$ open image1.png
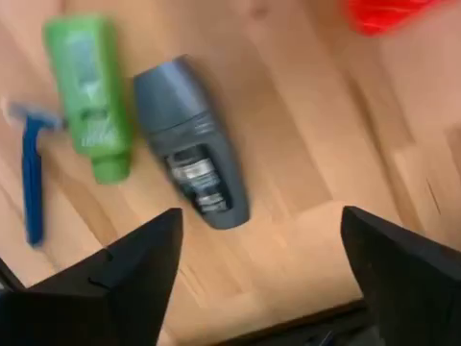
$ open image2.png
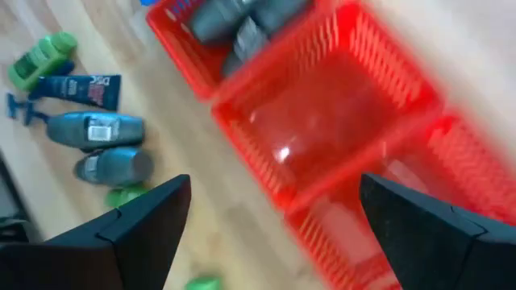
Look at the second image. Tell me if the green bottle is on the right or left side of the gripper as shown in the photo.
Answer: Left
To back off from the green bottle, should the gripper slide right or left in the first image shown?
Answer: Right
